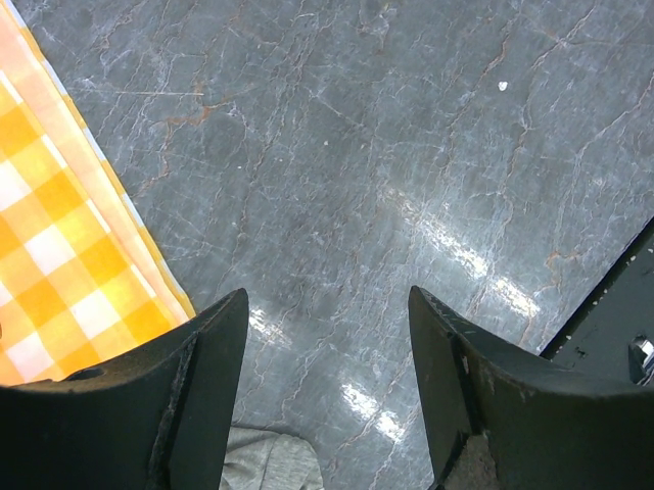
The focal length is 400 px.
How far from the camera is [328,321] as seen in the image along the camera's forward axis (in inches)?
11.12

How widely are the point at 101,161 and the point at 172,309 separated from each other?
0.112 m

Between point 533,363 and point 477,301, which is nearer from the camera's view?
point 533,363

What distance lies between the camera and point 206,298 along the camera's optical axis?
278 millimetres

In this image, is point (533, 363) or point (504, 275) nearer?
point (533, 363)

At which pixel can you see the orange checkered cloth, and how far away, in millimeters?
(51,277), 267 millimeters

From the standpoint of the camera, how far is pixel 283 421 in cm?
28.1

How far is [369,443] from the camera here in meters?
0.284

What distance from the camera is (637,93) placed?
11.65 inches

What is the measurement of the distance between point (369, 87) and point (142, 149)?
0.540 feet

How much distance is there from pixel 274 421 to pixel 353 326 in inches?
3.41

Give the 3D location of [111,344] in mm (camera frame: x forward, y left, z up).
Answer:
(269, 149, -66)

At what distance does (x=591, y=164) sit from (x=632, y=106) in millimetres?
54

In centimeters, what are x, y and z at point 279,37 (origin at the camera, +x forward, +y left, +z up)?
(28.1, 3.8, 14.8)

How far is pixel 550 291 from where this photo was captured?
11.49 inches

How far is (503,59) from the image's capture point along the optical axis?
0.290m

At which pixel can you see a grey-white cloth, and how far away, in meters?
[271,460], 0.258 meters

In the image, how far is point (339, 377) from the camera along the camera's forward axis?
0.283 m
